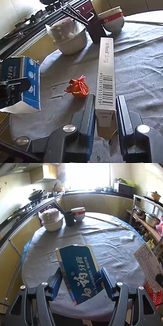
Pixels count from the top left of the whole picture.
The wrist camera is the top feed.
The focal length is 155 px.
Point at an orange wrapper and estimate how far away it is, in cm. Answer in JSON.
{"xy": [78, 88], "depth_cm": 42.5}
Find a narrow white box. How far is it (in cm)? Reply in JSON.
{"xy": [107, 72], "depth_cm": 12.2}
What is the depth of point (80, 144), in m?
0.070
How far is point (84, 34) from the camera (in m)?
0.725
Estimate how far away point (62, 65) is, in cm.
67.1
